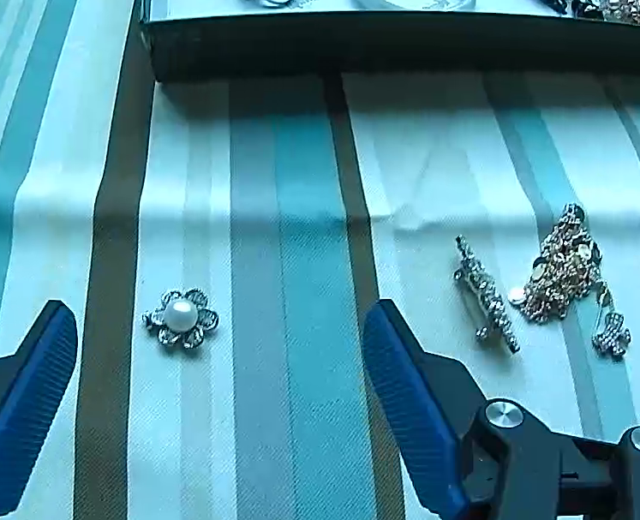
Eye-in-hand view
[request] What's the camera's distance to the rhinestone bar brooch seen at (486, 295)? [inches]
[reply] about 6.6 inches
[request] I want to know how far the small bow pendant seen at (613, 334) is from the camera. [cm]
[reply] about 17.1 centimeters
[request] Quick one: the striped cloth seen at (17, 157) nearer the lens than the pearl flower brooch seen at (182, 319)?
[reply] no
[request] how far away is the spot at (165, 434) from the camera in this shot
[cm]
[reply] about 14.7 centimeters
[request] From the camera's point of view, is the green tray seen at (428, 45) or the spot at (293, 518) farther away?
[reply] the green tray seen at (428, 45)
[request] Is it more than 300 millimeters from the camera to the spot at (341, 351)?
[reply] no
